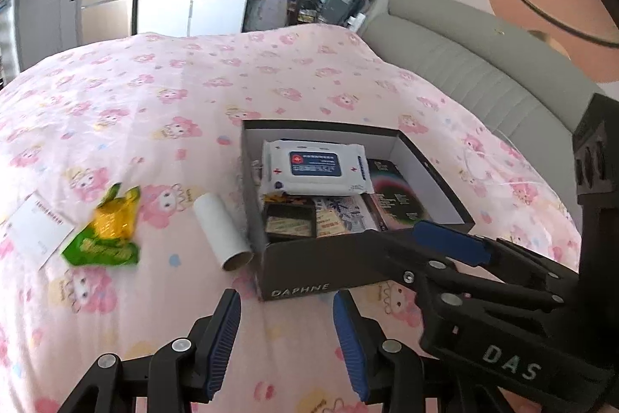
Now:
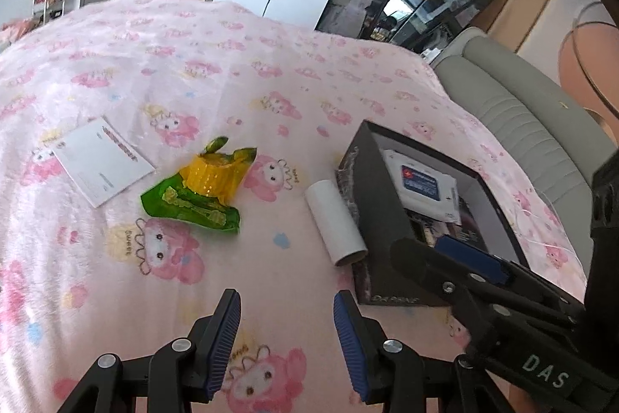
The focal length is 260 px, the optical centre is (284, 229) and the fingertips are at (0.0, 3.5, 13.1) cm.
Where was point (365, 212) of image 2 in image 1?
[248, 213]
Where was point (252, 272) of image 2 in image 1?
[152, 294]
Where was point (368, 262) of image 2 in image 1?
[256, 261]
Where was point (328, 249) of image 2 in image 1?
[216, 258]
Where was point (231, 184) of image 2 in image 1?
[128, 223]
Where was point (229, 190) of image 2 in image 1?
[127, 229]
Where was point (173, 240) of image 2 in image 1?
[93, 281]
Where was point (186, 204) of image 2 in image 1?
[100, 249]
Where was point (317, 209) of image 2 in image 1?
[201, 223]
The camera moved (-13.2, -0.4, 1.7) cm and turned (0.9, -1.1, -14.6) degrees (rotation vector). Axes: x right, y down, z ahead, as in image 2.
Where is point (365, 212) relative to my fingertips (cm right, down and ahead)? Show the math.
Same point in image 1: (248, 213)
Lens distortion: small
With the camera's turn undone = (248, 213) rotated by (-0.9, 1.1, 14.6) degrees = (258, 209)
Shift in x = 258 - 365 = -107 px
Pixels from centre = 258 - 284 = -26 px
Depth = (focal length * move right - pixels from centre * move ahead) / shift = (260 * (-13.2) - (-26) * 1.7) / (-107) = (-3432 - (-44.2)) / (-107) = -3387.8 / (-107) = 31.7 cm
Right of the camera ~ 10.2 cm
Down from the camera ~ -2.2 cm
From the fingertips = (right, down, depth) - fingertips = (10.2, -2.2, 31.7) - (0.0, 3.5, 13.1) = (10.2, -5.7, 18.6) cm
Is that point where the fingertips would close? no
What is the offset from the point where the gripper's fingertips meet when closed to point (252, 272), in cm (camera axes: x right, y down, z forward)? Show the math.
Same point in image 1: (152, 294)
Lens distortion: too large to triangulate
Estimated depth ~ 25.2 cm
Right of the camera = (x - centre x) * depth / focal length = (252 - 284) * 25.2 / 260 = -3.1 cm
Down from the camera = (y - centre y) * depth / focal length = (272 - 229) * 25.2 / 260 = 4.2 cm
From the fingertips = (right, down, depth) - fingertips = (-3.1, 4.2, 25.2) - (0.0, 3.5, 13.1) = (-3.1, 0.7, 12.1) cm
Is that point where the fingertips would close? no
